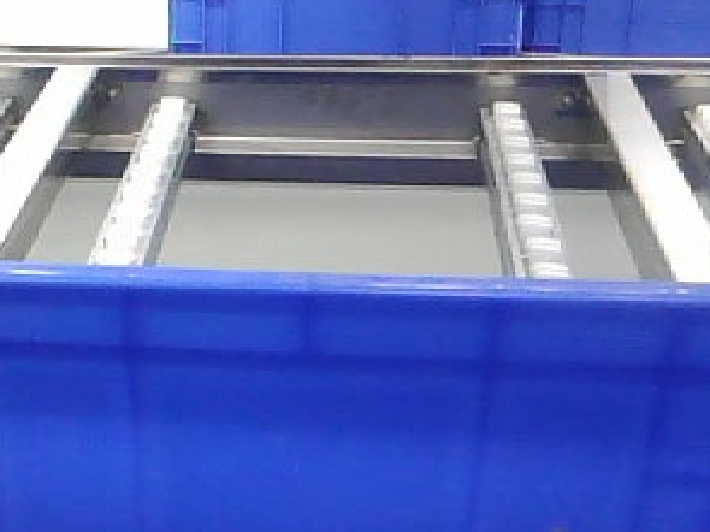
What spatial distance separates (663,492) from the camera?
1.553ft

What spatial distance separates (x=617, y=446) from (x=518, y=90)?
0.623 meters

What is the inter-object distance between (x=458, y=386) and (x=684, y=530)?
0.367 ft

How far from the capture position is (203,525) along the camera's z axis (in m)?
0.490

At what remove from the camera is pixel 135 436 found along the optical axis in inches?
18.44

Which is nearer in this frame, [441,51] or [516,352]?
[516,352]

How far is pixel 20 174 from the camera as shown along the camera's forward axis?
867mm

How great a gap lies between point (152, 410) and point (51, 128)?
53.7cm

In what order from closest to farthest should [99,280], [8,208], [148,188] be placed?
[99,280] < [8,208] < [148,188]

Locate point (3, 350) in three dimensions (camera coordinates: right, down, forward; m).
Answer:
(-0.137, 0.033, 0.449)

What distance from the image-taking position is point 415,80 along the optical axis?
1.052 metres

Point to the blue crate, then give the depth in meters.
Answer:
(395,311), 0.437 meters

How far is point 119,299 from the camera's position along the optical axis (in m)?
0.437

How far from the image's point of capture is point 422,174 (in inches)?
41.46

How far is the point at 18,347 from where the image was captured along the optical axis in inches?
17.67

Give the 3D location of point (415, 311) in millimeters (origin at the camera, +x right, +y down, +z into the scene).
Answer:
(22, 17, 437)

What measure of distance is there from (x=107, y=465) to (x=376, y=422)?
0.372 ft

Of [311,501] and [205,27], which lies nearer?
[311,501]
